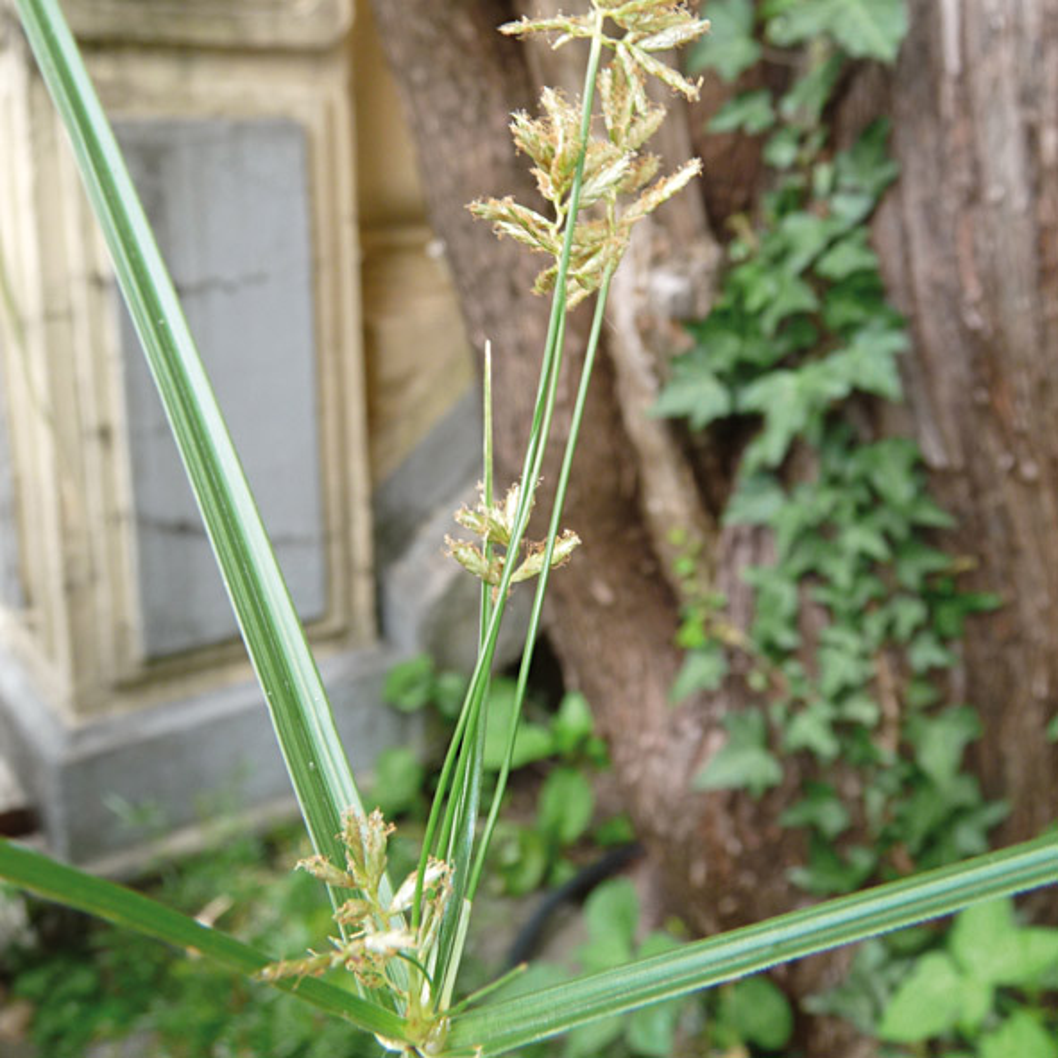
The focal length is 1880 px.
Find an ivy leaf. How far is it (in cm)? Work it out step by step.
Position in the image: (742, 758)
Opposite edges: (727, 788), (761, 713)
Size in pixels = sqrt((761 - 727)^2 + (788 - 713)^2) = 82 px
Real size: about 4.8 cm
Distance = focal length * real size / size in pixels = 1880 * 4.8 / 82 = 110.0 cm
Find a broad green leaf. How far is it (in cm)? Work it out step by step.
Position in the image: (924, 1001)
Opposite edges: (894, 1042), (953, 962)
Size in pixels = sqrt((953 - 894)^2 + (1042 - 962)^2) = 99 px
Real size: about 5.3 cm
Distance = focal length * real size / size in pixels = 1880 * 5.3 / 99 = 100.6 cm
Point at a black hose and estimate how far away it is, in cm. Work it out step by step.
Position in the image: (568, 895)
Opposite edges: (507, 955), (638, 842)
Size in pixels = sqrt((638 - 507)^2 + (955 - 842)^2) = 173 px
Real size: about 12.6 cm
Distance = focal length * real size / size in pixels = 1880 * 12.6 / 173 = 136.9 cm
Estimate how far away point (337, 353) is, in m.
1.441
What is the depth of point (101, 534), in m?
1.335
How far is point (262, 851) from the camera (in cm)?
142.8
